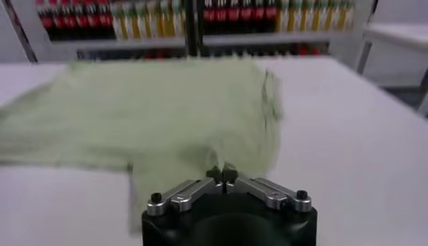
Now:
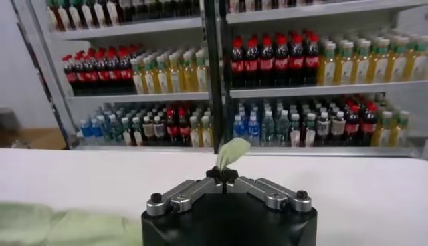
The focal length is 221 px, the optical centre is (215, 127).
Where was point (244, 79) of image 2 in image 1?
[215, 30]
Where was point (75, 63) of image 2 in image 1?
[50, 8]
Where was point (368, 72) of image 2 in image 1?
[313, 23]
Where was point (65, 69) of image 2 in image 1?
[39, 14]
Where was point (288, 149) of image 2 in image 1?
hidden
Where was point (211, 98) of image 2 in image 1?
[187, 42]
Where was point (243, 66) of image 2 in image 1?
[214, 16]
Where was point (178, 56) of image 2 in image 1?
[155, 5]
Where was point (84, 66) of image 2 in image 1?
[61, 11]
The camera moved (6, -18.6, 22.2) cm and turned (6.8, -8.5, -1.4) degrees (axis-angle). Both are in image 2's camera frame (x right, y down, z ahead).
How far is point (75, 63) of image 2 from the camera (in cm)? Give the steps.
Same point in image 1: (50, 8)
Lens distortion: small
With the camera's turn undone = (50, 8) rotated by (-6.8, 8.5, 1.4) degrees = (105, 45)
Disparity in x = 105 - 75 = 30 px
Pixels from centre = 105 - 215 = -110 px
Depth = (focal length · move right - pixels from centre · move ahead) / disparity = (221 · 6 - (-110) · 22.2) / 30 = (1326 - (-2442)) / 30 = 3768 / 30 = 125.6 cm
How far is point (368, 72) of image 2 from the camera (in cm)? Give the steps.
Same point in image 1: (313, 23)
Lens distortion: small
With the camera's turn undone = (313, 23) rotated by (-6.8, 8.5, 1.4) degrees = (352, 49)
Disparity in y = 49 - 72 = -23 px
Pixels from centre = 49 - 127 = -78 px
Depth = (focal length · move down - pixels from centre · move ahead) / disparity = (221 · (-18.6) - (-78) · 22.2) / (-23) = (-4110.6 - (-1731.6)) / (-23) = -2379 / (-23) = 103.4 cm
